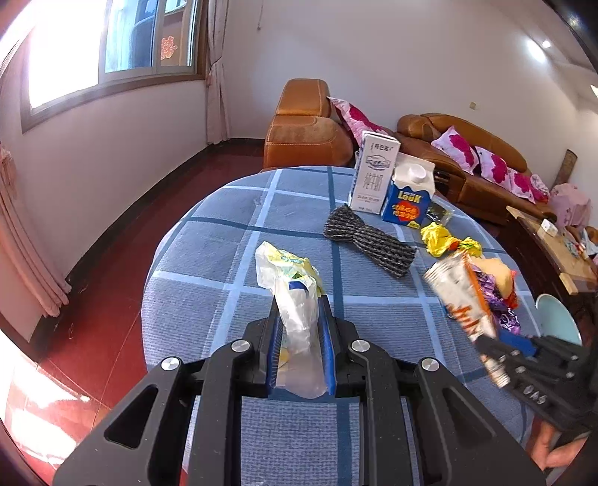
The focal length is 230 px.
> Work out how far the white carton at x=373, y=175 is from the camera's viewpoint. In cm, please.
Roughly 33.5cm.
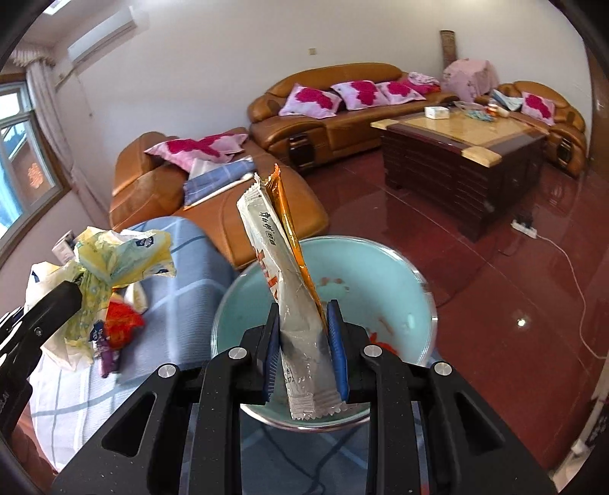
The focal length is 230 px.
> Work out how far the light-blue trash bin at x=381, y=274 is from the camera's viewpoint. In cm, please.
Roughly 27.2cm.
